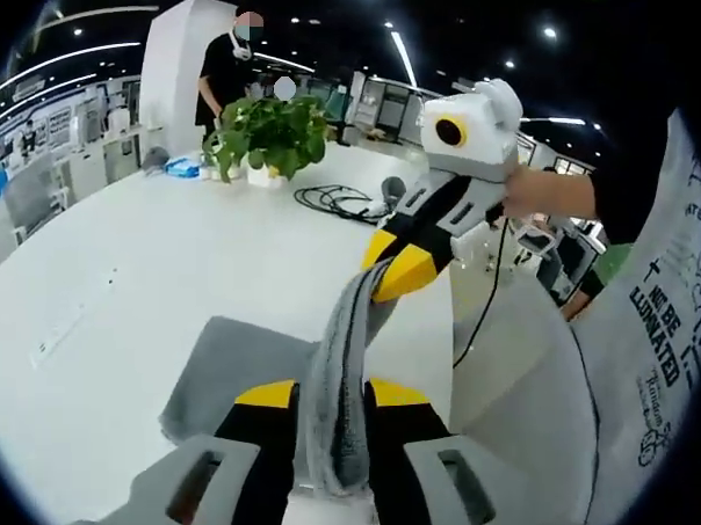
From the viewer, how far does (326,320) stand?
14.10 inches

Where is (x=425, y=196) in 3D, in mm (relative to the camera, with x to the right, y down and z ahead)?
(64, -56, 198)

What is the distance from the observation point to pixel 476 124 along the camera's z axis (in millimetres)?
140

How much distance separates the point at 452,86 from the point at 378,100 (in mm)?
1862

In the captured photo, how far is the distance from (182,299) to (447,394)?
0.420 meters

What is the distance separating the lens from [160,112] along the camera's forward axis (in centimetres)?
192.4

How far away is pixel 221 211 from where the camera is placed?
1.775ft

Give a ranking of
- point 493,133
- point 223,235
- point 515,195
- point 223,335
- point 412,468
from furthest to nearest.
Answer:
point 223,235
point 223,335
point 515,195
point 493,133
point 412,468

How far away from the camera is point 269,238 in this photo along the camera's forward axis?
497mm

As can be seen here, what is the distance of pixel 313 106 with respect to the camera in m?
0.600

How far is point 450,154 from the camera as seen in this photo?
0.177 meters

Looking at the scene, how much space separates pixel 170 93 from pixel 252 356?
10.852 ft

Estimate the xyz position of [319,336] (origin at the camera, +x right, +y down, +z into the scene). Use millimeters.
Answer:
(-43, 104, 332)

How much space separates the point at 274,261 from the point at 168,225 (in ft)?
0.954

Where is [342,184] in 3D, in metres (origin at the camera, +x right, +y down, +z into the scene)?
(-0.026, -0.283, 0.866)

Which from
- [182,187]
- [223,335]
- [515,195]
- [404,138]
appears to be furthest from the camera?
[404,138]

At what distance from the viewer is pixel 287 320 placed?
34.1 centimetres

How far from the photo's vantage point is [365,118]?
526.3cm

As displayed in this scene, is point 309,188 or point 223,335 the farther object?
point 309,188

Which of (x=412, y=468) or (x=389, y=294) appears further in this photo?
(x=389, y=294)

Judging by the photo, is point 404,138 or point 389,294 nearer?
point 389,294

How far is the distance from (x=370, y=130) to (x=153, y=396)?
6264mm

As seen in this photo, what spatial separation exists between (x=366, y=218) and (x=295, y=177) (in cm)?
35.2
